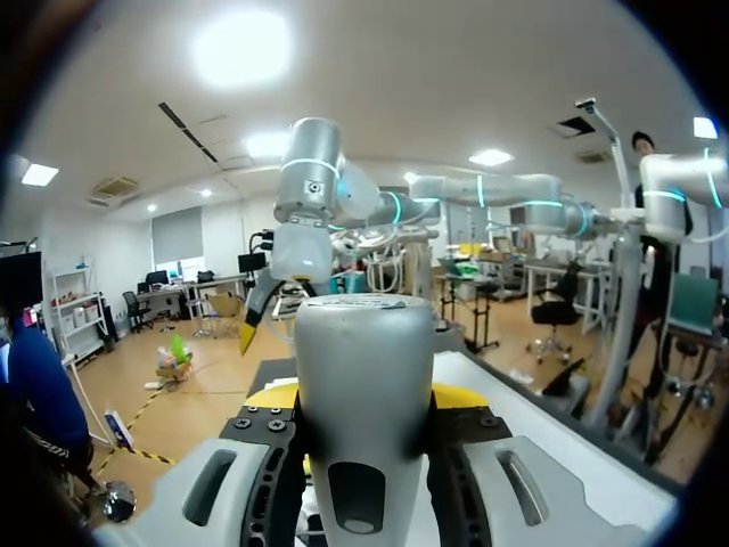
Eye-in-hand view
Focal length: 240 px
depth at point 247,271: 4.257 m
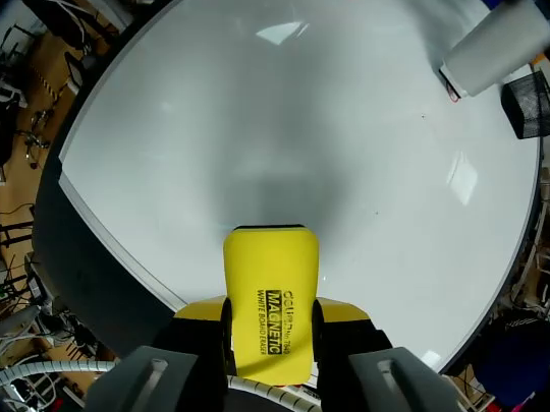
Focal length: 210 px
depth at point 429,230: 0.159 m
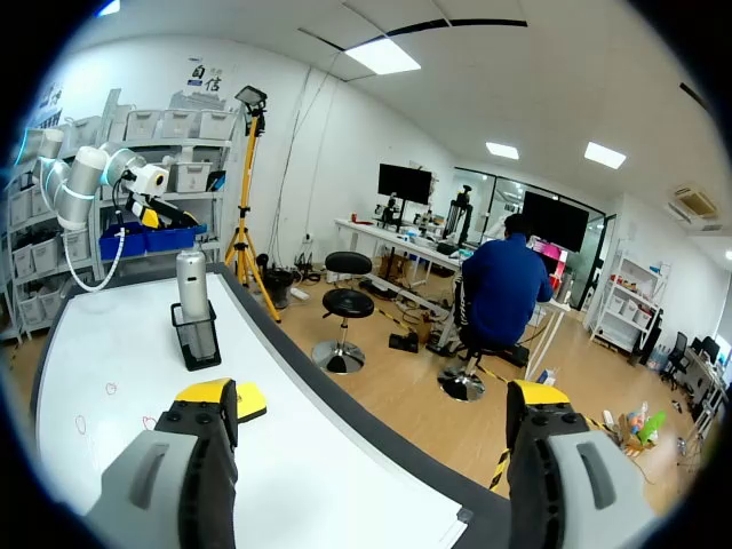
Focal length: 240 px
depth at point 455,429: 1.150 m
